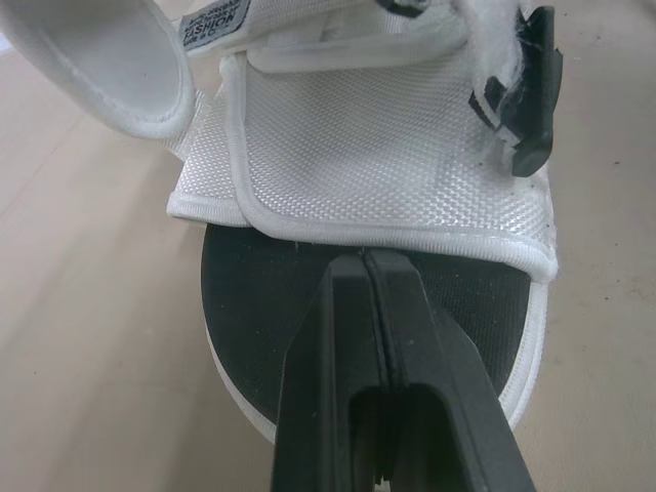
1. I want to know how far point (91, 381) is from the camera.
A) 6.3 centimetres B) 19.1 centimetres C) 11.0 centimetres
C) 11.0 centimetres
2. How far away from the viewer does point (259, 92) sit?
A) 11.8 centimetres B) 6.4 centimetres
A) 11.8 centimetres
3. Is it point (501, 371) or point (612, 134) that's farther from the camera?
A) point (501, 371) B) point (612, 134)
B) point (612, 134)
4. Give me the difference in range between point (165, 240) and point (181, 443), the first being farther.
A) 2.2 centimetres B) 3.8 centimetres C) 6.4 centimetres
B) 3.8 centimetres
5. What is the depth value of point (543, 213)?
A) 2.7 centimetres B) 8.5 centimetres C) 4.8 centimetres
B) 8.5 centimetres
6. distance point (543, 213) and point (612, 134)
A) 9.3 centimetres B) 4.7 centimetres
B) 4.7 centimetres
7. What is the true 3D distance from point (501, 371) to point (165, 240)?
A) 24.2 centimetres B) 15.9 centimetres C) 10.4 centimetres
C) 10.4 centimetres
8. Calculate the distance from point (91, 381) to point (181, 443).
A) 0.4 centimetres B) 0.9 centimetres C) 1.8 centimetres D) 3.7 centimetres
D) 3.7 centimetres
